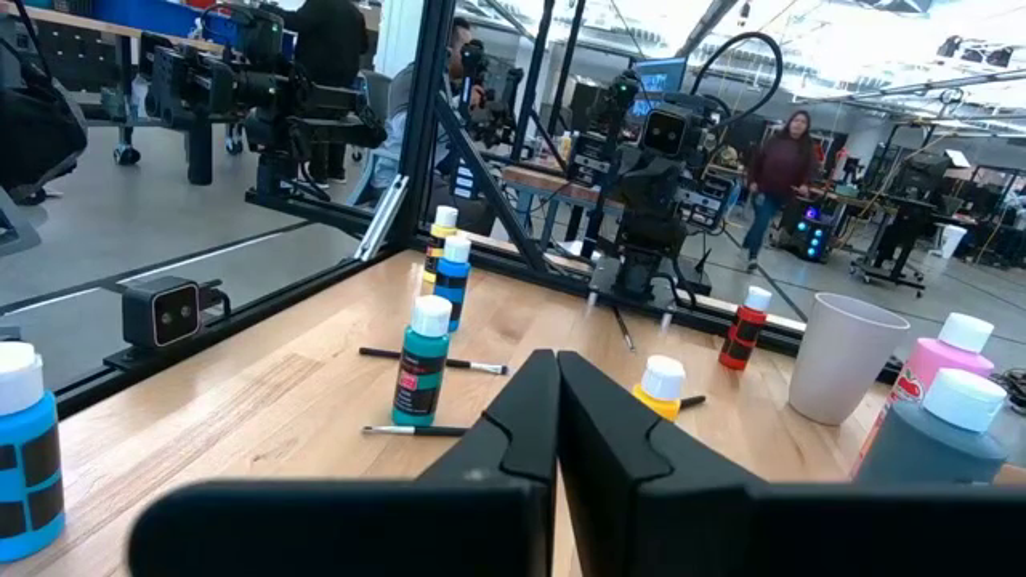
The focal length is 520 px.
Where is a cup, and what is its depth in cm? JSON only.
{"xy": [853, 330], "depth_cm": 50.2}
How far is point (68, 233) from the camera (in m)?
2.530
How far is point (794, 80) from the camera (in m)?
5.131
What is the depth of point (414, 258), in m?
0.775
